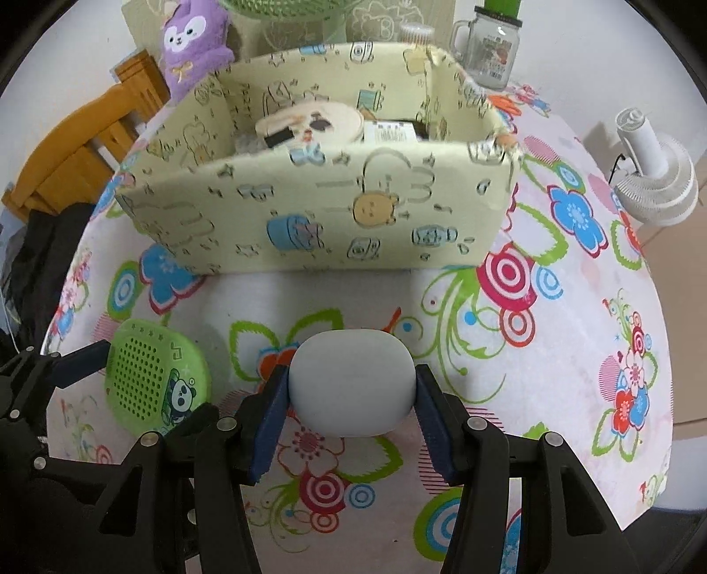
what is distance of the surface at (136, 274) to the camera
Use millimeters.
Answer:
193 mm
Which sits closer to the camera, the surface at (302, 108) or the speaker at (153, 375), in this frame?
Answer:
the speaker at (153, 375)
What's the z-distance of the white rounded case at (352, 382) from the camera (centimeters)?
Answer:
10.9 cm
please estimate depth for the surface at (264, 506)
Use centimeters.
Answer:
12.8 cm
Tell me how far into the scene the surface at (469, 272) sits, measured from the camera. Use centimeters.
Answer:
17.6 cm
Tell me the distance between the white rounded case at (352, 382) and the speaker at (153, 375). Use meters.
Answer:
0.115 m
